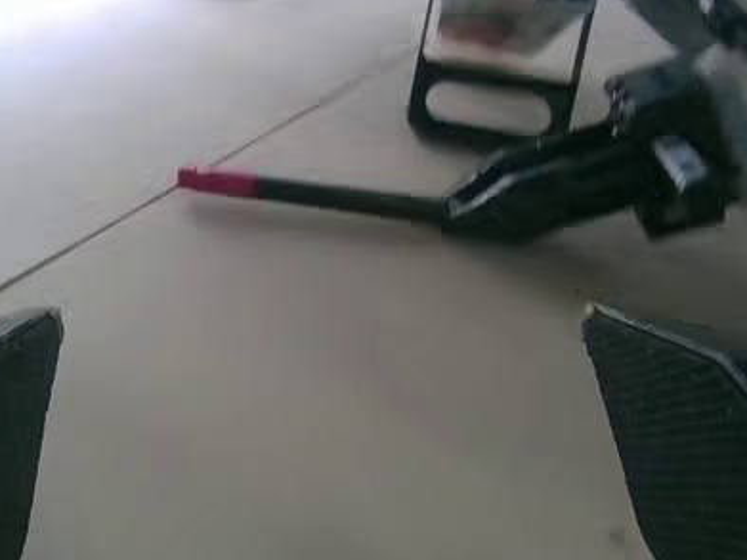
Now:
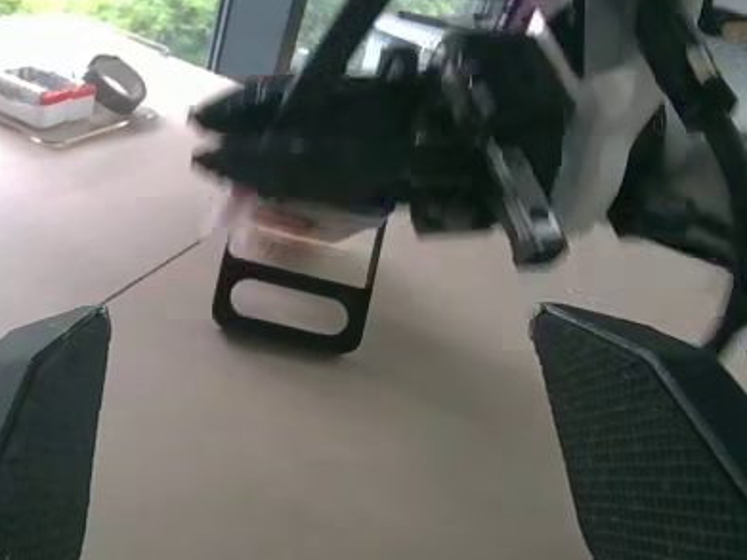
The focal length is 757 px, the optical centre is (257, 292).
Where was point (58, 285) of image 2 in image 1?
[254, 101]
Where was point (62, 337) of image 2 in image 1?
on the gripper
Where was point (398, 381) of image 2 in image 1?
hidden
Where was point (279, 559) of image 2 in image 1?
[495, 313]
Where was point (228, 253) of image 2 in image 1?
[422, 57]
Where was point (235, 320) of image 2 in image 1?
[431, 124]
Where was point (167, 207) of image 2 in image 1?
[353, 37]
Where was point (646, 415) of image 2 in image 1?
on the gripper
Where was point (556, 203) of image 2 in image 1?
moved
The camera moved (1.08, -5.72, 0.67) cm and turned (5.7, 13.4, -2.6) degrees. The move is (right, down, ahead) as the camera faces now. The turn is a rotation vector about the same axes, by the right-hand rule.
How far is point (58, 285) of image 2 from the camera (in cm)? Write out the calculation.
Match in image 1: (254, 101)
Lens distortion: small
Corrected for the turn = (254, 101) rotated by (-5.7, -13.4, 2.6) degrees = (82, 172)
Disparity in y = 172 - 285 = -113 px
Pixels from centre = 172 - 292 = -120 px
Depth = (focal length × move down - pixels from centre × move ahead) / disparity = (757 × (-5.72) - (-120) × 0.67) / (-113) = (-4330.04 - (-80.4)) / (-113) = -4249.64 / (-113) = 37.6 cm
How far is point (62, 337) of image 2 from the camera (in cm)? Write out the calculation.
Match in image 1: it moves with the camera, so can't triangulate
Depth ≈ 8.4 cm
